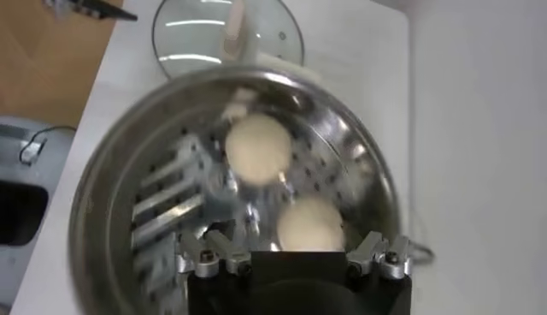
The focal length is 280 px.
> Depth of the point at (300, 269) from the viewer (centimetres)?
Somewhere near 15.0 centimetres.
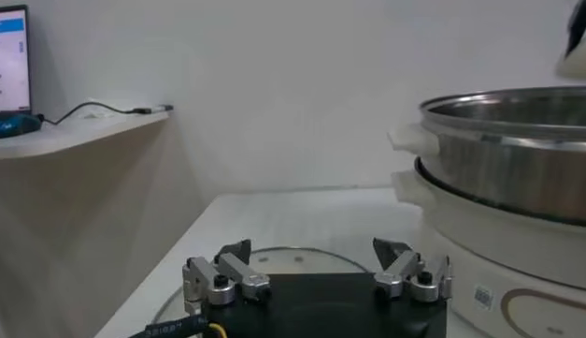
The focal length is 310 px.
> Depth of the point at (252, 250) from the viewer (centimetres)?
Somewhere near 50.2 centimetres.
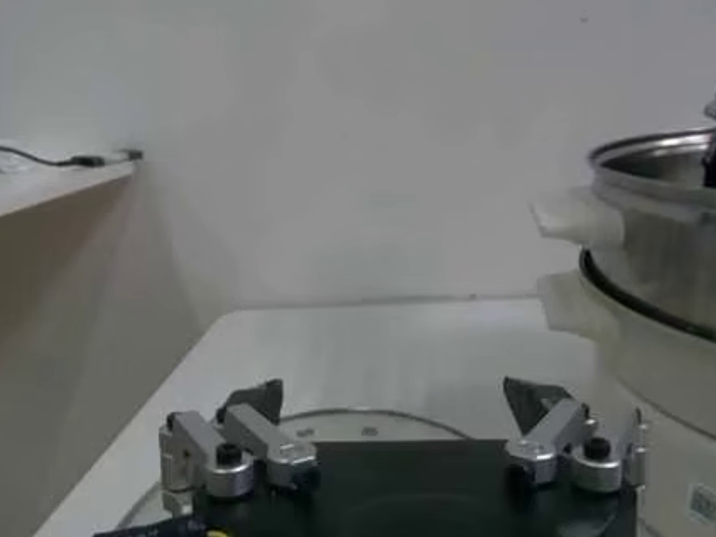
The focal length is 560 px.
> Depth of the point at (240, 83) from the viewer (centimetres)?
Somewhere near 67.2 centimetres.
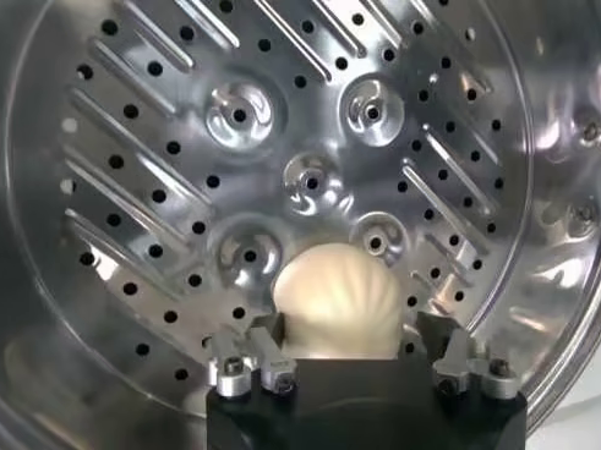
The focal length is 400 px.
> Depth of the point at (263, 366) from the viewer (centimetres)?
Somewhere near 15.1 centimetres.
